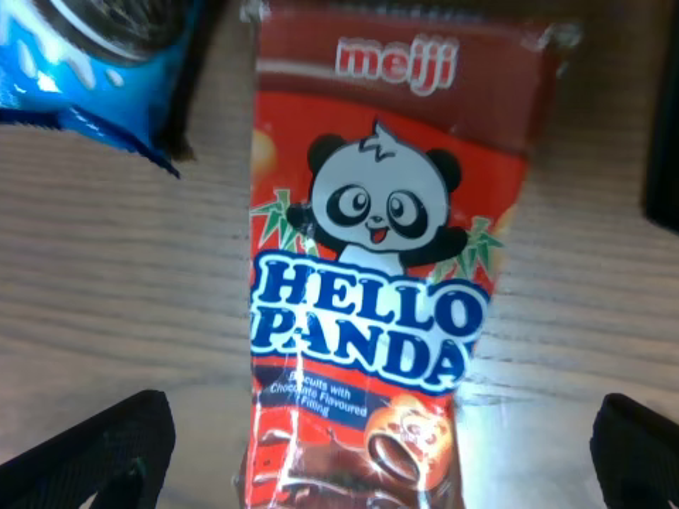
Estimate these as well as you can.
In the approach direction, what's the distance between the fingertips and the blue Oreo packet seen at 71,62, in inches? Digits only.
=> 1.4
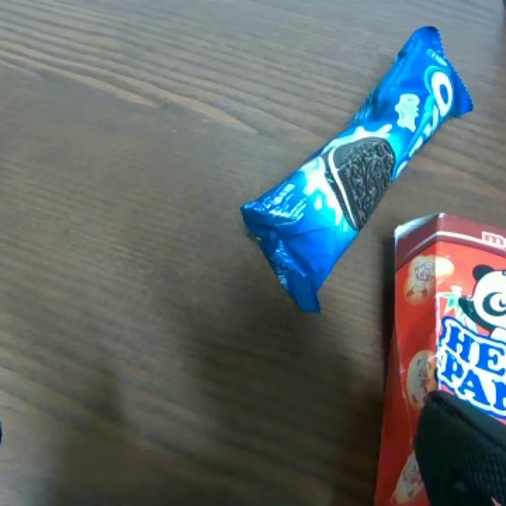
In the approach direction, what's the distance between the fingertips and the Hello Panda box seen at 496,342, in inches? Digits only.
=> 2.2
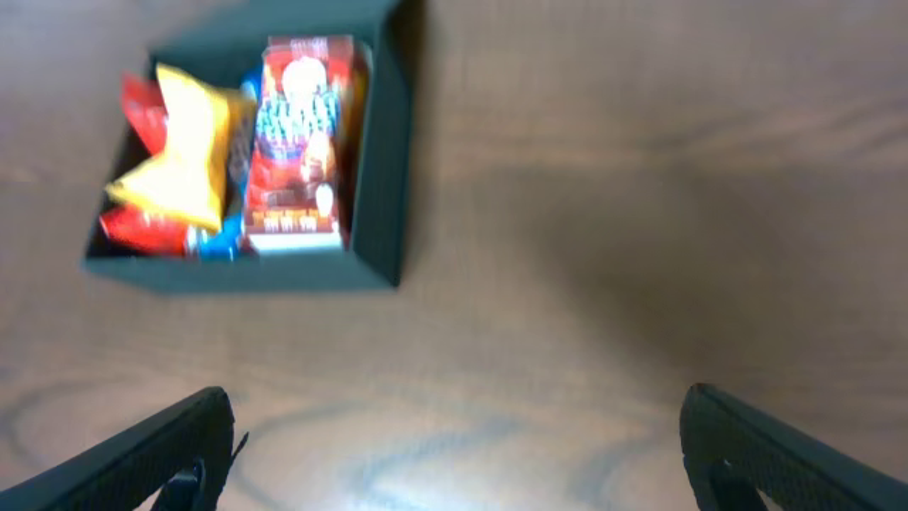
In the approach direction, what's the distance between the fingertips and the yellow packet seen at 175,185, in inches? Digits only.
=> 8.1
